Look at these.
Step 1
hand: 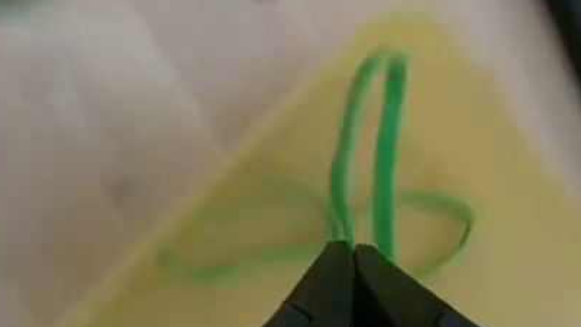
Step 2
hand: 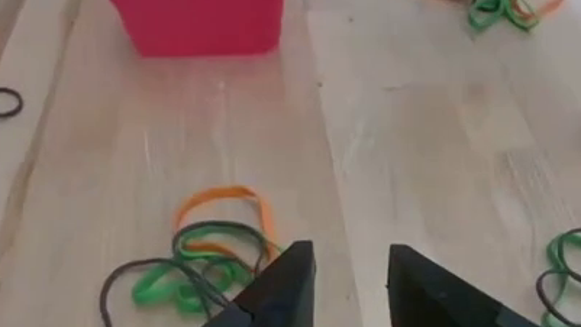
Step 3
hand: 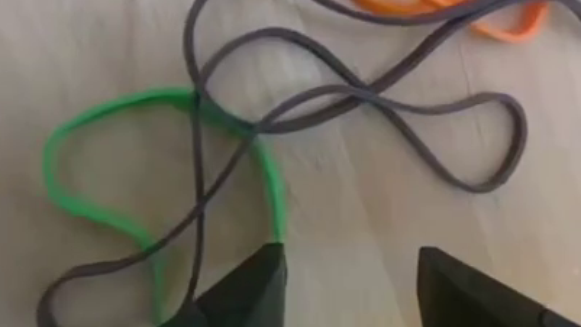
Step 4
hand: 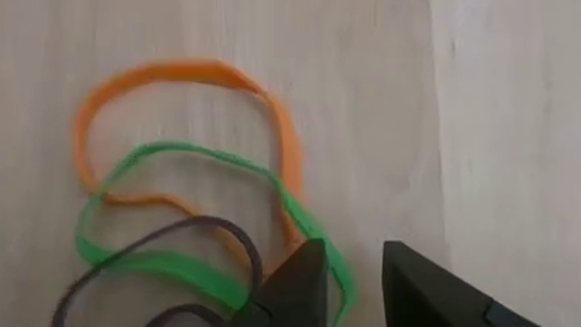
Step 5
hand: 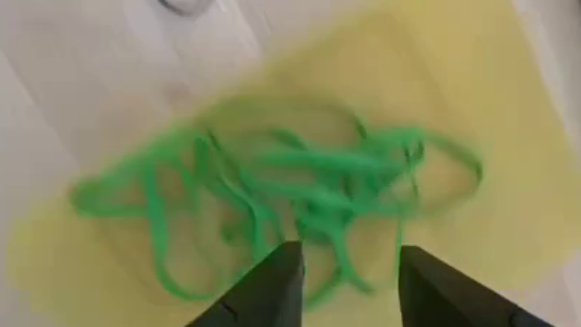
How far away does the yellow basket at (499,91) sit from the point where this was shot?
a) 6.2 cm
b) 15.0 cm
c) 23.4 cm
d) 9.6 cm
c) 23.4 cm
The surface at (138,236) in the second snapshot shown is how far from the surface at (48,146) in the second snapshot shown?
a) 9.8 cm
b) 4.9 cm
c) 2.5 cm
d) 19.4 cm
a) 9.8 cm
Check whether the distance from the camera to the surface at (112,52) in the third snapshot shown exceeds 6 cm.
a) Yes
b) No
a) Yes
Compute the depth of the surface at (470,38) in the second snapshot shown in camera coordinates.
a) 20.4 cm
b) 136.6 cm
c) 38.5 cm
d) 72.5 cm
c) 38.5 cm
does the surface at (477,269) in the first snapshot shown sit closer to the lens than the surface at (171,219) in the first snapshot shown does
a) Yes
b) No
b) No
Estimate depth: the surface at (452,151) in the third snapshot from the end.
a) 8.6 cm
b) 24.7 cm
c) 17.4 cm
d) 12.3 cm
d) 12.3 cm
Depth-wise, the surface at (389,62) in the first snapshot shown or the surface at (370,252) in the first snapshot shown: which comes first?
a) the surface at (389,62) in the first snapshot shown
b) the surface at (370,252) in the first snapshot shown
b) the surface at (370,252) in the first snapshot shown
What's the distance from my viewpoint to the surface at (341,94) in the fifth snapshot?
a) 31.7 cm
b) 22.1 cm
b) 22.1 cm
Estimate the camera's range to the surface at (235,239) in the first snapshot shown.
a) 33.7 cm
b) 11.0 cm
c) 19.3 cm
c) 19.3 cm
